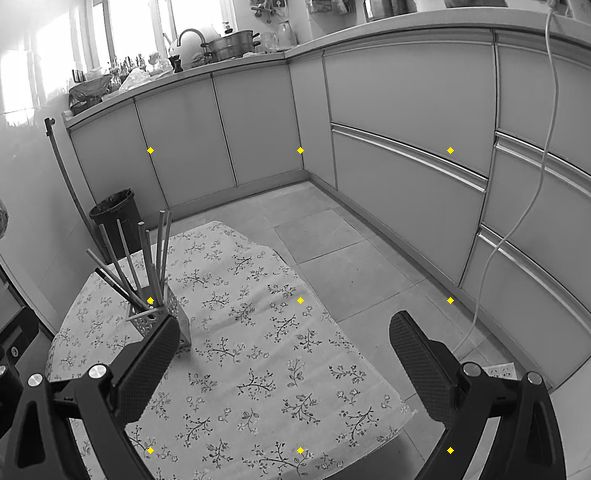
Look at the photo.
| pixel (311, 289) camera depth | 84 centimeters |
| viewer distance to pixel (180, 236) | 67 centimeters |
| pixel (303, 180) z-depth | 156 centimeters |
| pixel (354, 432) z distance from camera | 25 centimeters |
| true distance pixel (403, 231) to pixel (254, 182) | 91 centimeters |
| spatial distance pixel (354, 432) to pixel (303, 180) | 144 centimeters |
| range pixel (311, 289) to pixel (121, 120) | 119 centimeters |
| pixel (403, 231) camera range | 83 centimeters |
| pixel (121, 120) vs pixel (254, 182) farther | Pixel (254, 182) |
